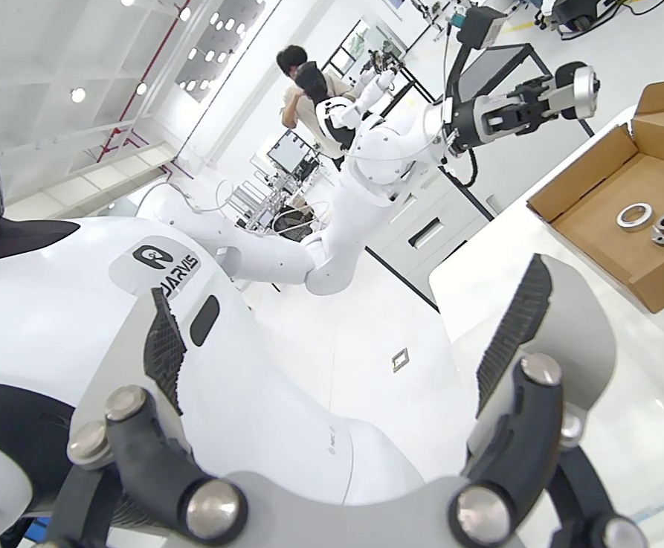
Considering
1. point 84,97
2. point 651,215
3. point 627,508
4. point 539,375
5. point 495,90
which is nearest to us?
point 539,375

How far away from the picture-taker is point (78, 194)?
4.798m

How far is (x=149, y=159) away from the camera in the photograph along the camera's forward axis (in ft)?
18.116

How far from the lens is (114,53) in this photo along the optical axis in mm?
4471

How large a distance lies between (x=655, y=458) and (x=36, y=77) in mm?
5520

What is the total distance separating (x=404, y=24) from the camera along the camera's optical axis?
14.823 feet

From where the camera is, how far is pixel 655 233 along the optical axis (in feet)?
1.566

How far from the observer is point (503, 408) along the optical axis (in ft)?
0.239

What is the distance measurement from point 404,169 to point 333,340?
2.504m

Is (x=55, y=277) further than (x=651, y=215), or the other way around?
(x=651, y=215)

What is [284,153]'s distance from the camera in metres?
4.293

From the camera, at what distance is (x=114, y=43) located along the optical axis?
173.36 inches

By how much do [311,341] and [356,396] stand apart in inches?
44.16

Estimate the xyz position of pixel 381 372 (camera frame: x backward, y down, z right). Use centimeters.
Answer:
(-211.1, 59.4, 26.7)

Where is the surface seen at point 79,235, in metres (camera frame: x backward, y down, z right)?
(-0.339, -0.035, -0.237)

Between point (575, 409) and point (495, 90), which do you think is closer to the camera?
point (575, 409)

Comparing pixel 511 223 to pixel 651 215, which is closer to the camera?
pixel 651 215

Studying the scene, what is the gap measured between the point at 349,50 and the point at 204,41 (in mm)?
2151

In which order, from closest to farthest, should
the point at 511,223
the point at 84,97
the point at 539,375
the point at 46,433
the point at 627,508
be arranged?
the point at 539,375, the point at 46,433, the point at 627,508, the point at 511,223, the point at 84,97

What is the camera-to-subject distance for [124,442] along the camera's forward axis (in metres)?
0.068

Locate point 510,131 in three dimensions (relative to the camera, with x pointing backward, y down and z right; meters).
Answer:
(-0.387, -0.161, 0.198)

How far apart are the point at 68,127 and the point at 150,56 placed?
4.915 feet

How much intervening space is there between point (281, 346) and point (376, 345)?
1.537 meters
